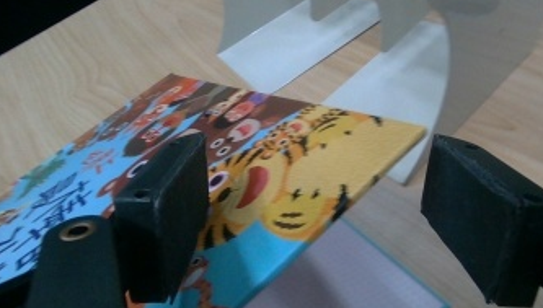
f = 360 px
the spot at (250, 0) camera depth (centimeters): 31.0
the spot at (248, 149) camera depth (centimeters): 16.3
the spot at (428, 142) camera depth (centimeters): 19.0
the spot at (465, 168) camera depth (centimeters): 8.1
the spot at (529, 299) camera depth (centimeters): 7.2
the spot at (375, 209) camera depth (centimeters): 19.2
